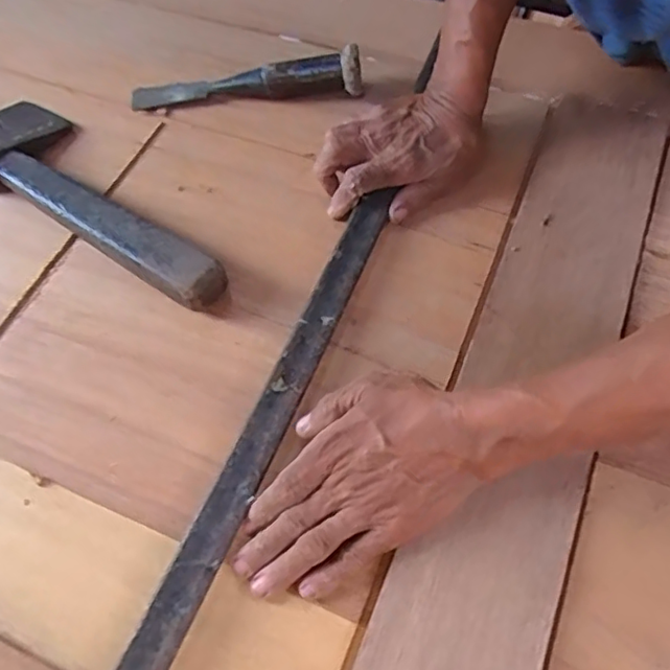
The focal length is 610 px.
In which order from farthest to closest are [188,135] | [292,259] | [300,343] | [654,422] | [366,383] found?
[188,135] → [292,259] → [300,343] → [366,383] → [654,422]

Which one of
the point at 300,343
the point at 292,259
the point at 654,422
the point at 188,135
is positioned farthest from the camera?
the point at 188,135

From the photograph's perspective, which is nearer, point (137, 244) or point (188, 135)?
point (137, 244)

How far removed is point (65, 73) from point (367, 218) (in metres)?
0.371

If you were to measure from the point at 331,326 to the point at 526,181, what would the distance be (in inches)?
9.11

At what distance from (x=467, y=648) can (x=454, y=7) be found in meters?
0.472

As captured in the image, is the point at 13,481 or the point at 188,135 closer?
the point at 13,481

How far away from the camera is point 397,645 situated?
377 millimetres

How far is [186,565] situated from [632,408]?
0.289m

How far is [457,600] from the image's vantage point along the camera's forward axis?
386 mm

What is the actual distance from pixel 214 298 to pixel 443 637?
0.297 metres

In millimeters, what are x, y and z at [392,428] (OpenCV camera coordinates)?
(37, 60, 393)

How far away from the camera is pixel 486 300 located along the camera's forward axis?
1.605ft

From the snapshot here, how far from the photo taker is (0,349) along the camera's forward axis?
0.498m

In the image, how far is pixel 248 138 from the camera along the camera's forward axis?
594 mm

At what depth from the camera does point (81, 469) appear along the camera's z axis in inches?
17.62

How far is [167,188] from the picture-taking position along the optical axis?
568 millimetres

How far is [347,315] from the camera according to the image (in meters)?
0.491

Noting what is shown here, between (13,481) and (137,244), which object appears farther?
(137,244)

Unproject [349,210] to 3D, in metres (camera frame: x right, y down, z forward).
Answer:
(0.013, -0.109, 0.530)

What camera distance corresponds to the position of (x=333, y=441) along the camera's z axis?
401 mm

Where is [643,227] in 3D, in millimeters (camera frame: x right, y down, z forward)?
(263, -92, 509)

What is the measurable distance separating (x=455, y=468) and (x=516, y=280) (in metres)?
0.181
